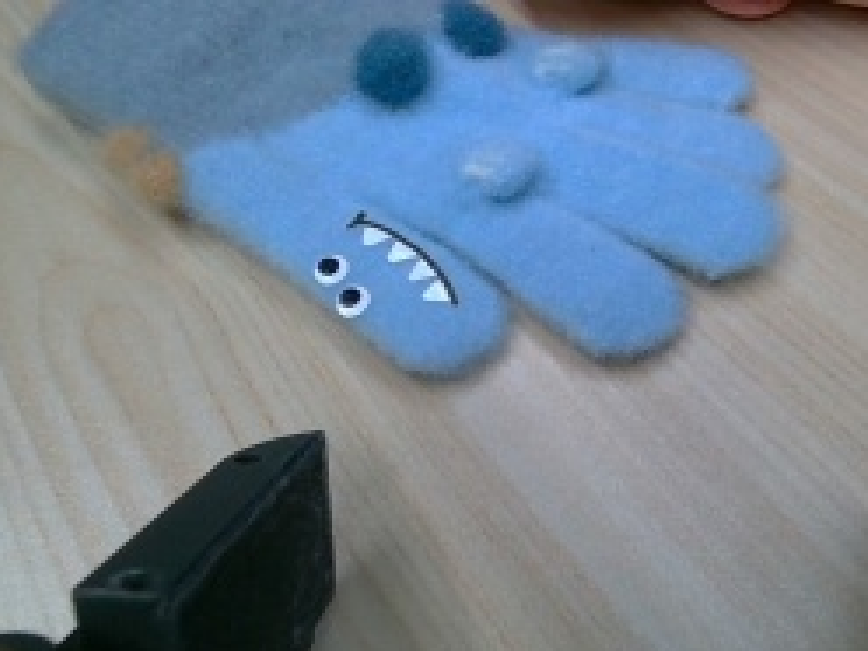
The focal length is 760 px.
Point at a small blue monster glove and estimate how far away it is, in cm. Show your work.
Location: (446, 162)
Edge pixels: (141, 187), (768, 187)
Size in the image = 768 - 141 = 627 px
Physical size ≈ 10.8 cm
Depth = focal length * physical size / size in the image = 760 * 10.8 / 627 = 13.1 cm
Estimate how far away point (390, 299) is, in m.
0.12
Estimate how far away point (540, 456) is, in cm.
11.2
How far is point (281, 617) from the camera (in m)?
0.07
